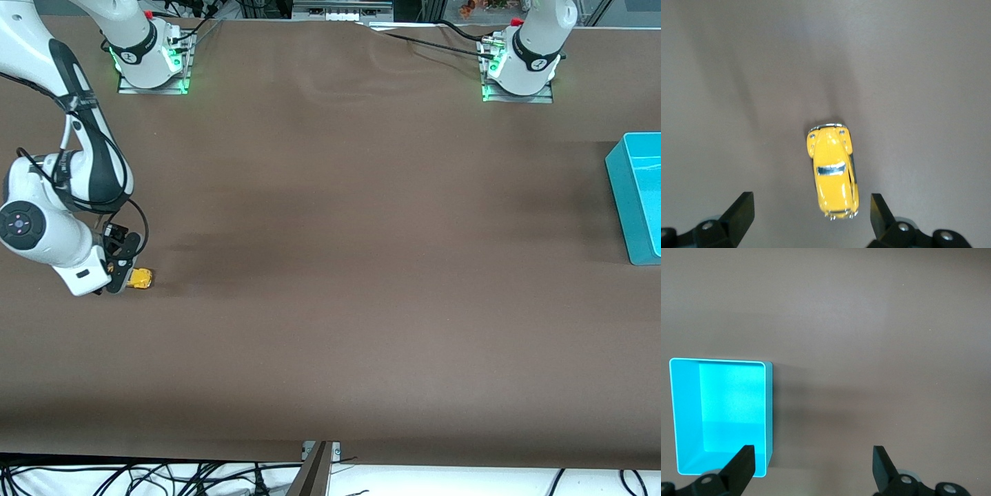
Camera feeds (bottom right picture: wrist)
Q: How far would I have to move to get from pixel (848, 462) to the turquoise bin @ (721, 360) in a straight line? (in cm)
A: Approx. 49.0 cm.
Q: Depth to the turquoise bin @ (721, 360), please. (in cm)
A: Approx. 51.6 cm.
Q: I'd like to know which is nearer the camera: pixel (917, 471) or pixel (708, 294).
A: Pixel (708, 294).
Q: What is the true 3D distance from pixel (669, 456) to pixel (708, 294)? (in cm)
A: Approx. 52.8 cm.
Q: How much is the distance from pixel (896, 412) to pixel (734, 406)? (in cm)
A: Approx. 50.4 cm.
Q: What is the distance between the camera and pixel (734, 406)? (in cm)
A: Approx. 61.7 cm.
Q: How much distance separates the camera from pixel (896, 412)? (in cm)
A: Approx. 62.4 cm.
